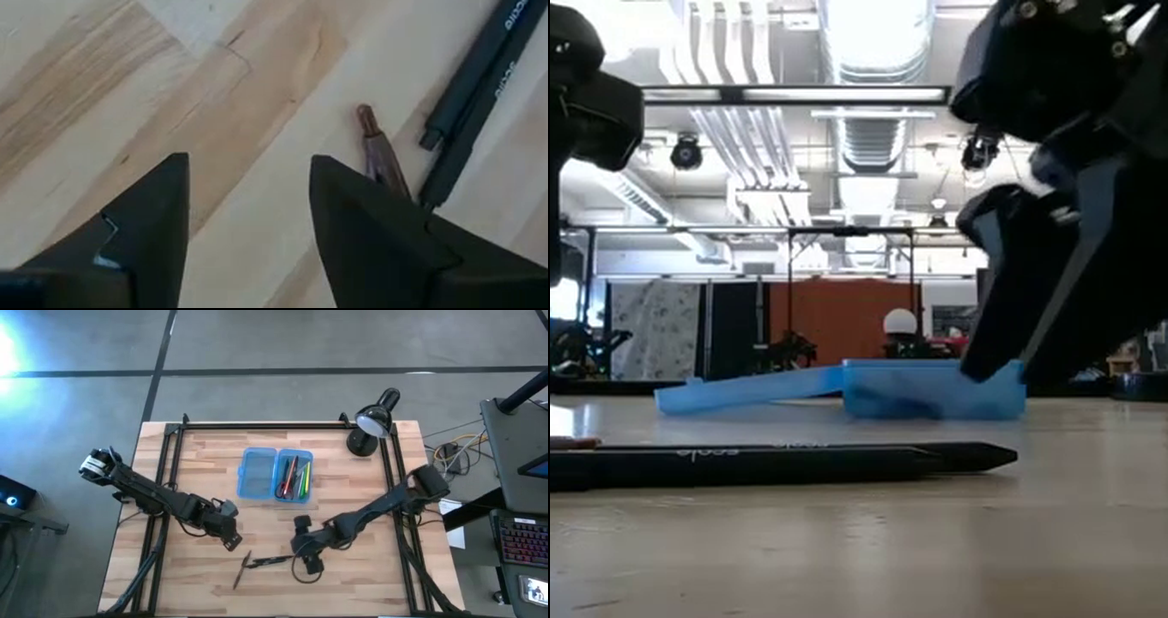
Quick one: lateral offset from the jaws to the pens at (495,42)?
Right by 12.1cm.
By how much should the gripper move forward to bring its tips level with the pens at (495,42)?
11.1cm.
